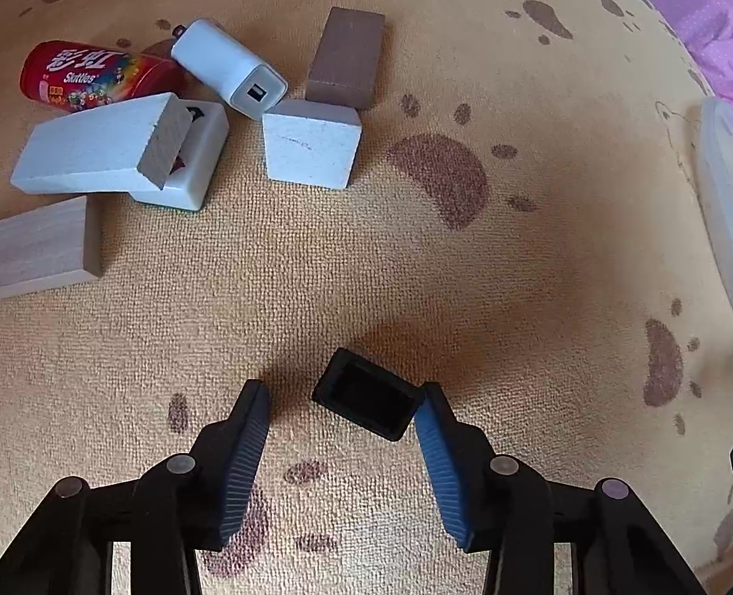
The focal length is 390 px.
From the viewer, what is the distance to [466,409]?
5.26 inches

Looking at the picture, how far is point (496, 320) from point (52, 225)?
171mm

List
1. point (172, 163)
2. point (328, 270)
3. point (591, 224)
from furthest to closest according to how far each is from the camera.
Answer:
point (591, 224)
point (328, 270)
point (172, 163)

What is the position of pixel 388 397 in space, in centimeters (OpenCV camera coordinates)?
(0.6, 2.9, 10.9)

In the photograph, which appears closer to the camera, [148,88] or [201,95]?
[148,88]

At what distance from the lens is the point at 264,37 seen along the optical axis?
155 mm

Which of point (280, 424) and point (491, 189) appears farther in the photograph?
point (491, 189)

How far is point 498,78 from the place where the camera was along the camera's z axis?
6.80 inches

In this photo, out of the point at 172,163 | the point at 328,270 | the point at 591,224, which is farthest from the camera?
the point at 591,224

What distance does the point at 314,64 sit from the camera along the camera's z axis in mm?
139

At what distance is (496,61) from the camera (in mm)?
176

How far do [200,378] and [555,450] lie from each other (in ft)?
0.450

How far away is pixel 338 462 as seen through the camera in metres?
0.122

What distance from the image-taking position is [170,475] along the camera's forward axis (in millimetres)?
67

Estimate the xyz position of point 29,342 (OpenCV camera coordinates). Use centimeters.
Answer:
(-13.0, 1.9, 10.9)

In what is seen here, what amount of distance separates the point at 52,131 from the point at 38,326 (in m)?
0.079

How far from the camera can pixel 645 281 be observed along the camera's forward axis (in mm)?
162

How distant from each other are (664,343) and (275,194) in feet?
0.653

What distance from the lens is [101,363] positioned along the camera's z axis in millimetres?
114

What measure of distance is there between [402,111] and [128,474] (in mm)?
181

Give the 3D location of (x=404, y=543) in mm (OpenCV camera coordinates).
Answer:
(15, 88, 119)

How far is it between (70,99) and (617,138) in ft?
0.926
